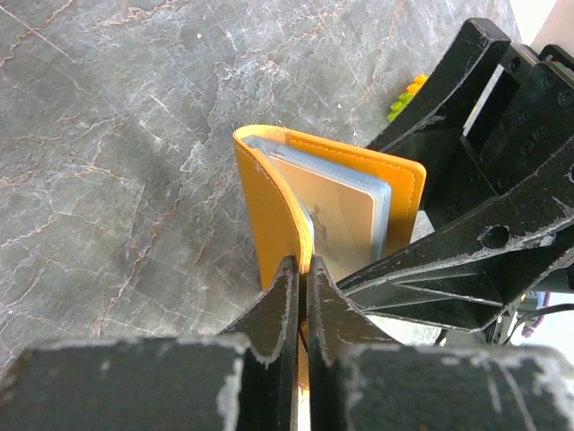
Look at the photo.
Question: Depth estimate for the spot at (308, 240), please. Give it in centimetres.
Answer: Roughly 12.8 cm.

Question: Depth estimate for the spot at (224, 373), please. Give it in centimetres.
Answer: Roughly 3.2 cm.

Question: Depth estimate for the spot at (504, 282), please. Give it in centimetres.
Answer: Roughly 15.5 cm.

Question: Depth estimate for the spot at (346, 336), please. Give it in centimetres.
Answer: Roughly 7.6 cm.

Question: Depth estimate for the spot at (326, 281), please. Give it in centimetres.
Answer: Roughly 11.3 cm.

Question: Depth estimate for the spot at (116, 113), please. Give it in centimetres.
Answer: Roughly 18.8 cm.

